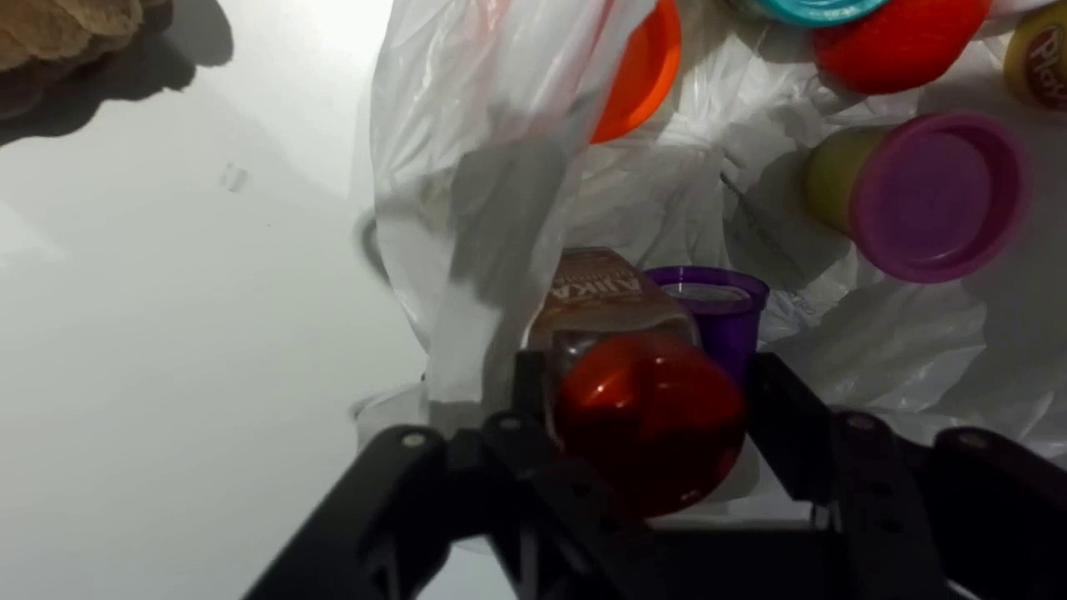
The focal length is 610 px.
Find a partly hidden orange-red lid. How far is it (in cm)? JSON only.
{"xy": [650, 407], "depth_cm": 13.6}
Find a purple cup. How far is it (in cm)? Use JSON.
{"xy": [720, 294], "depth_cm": 21.1}
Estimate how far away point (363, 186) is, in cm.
23.0
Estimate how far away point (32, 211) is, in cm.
23.3
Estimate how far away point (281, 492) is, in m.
0.27
